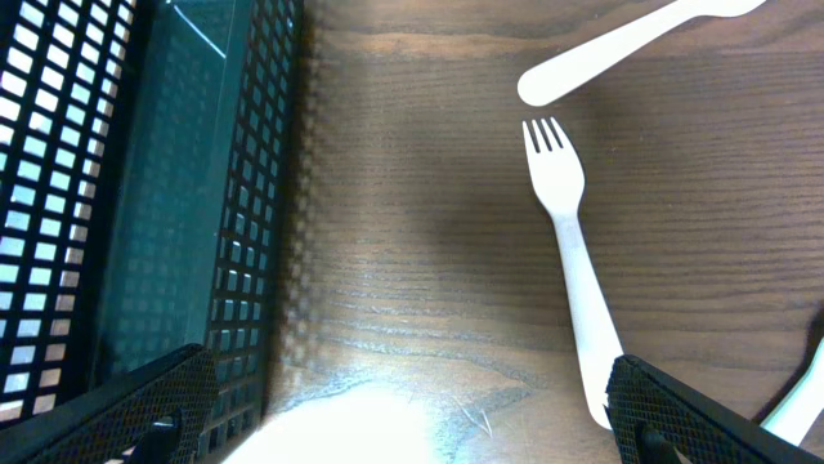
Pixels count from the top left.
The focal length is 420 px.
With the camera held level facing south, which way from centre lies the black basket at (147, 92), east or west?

East.

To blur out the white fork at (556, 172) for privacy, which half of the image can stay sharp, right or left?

Left.

